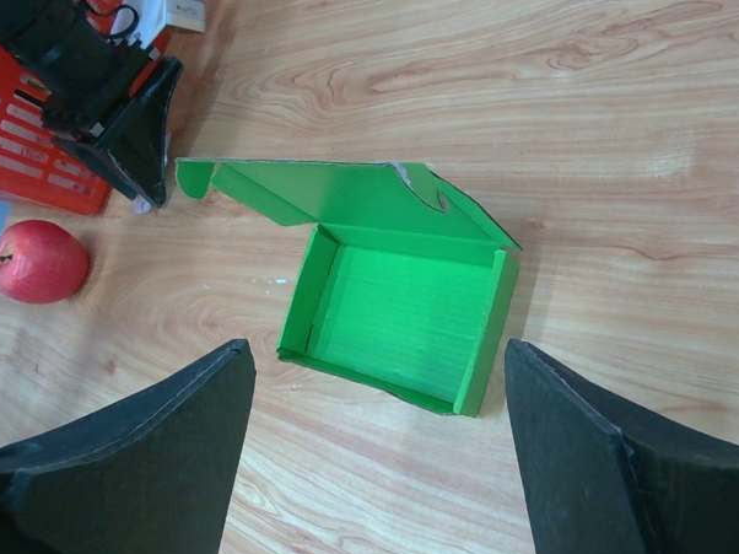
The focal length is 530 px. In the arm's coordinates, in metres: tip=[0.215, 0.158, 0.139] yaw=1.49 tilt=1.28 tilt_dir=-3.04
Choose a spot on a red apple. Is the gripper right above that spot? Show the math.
Red apple: at (41, 258)
Where the gripper would land: (514, 408)
Gap right in the image ≈ -0.404 m
Gap up in the image ≈ 0.157 m
Image right, in the arm's axes = (cos(yaw), sin(yaw)) = (cos(1.49), sin(1.49)) = (0.081, 0.997)
Image up, in the arm's axes = (-sin(yaw), cos(yaw)) = (-0.997, 0.081)
Move = gap right × image right + gap up × image up = -0.404 × (0.081, 0.997) + 0.157 × (-0.997, 0.081) = (-0.189, -0.390) m
Goal = tip + move = (0.215, 0.158) + (-0.189, -0.390) = (0.026, -0.232) m
Length of the move = √((-0.189)² + (-0.390)²) = 0.433 m
Lined up (within 0.02 m)? 0.433 ≥ 0.02, so no
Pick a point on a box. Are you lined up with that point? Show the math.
Box: at (399, 307)
Where the gripper would land: (514, 408)
Gap right in the image ≈ -0.061 m
Gap up in the image ≈ 0.062 m
Image right, in the arm's axes = (cos(yaw), sin(yaw)) = (cos(1.49), sin(1.49)) = (0.081, 0.997)
Image up, in the arm's axes = (-sin(yaw), cos(yaw)) = (-0.997, 0.081)
Move = gap right × image right + gap up × image up = -0.061 × (0.081, 0.997) + 0.062 × (-0.997, 0.081) = (-0.067, -0.056) m
Goal = tip + move = (0.215, 0.158) + (-0.067, -0.056) = (0.148, 0.102) m
Length of the move = √((-0.067)² + (-0.056)²) = 0.087 m
Lined up (within 0.02 m)? 0.087 ≥ 0.02, so no
